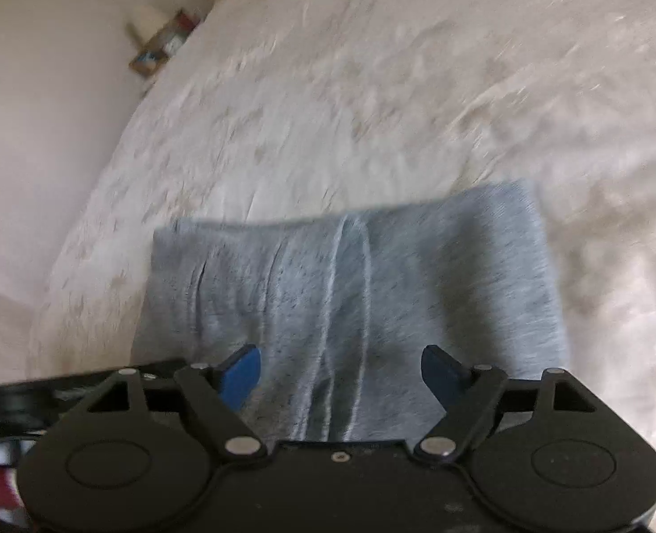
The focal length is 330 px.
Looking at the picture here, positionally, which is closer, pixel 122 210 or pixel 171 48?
pixel 122 210

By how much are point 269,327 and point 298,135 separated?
195 millimetres

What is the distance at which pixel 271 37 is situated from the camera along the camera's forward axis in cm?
51.3

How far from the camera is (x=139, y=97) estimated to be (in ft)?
5.01

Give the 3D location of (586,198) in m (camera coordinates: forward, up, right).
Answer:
(0.152, 0.042, 0.154)

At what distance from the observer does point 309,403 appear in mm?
188

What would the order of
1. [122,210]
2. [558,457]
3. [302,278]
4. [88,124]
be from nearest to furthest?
[558,457]
[302,278]
[122,210]
[88,124]

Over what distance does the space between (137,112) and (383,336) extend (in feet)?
3.21

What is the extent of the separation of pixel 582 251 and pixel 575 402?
0.12 m

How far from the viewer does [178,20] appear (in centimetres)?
136.4

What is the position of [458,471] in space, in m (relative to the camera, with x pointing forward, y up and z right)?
(0.048, -0.037, 0.023)

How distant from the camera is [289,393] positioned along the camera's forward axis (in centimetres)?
19.8

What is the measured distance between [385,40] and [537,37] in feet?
0.57

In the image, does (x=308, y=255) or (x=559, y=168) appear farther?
(x=308, y=255)

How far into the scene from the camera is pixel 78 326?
0.42m

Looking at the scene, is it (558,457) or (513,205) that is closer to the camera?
(558,457)

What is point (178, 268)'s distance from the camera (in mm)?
321

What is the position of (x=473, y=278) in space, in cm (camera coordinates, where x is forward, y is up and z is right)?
(17.1, -0.6, 8.0)

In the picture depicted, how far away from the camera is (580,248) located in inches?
5.67

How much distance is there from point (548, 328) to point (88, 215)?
0.82 m

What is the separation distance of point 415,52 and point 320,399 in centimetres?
33.1

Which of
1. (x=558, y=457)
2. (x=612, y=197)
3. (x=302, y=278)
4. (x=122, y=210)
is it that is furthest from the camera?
(x=122, y=210)

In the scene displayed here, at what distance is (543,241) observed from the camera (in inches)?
6.21
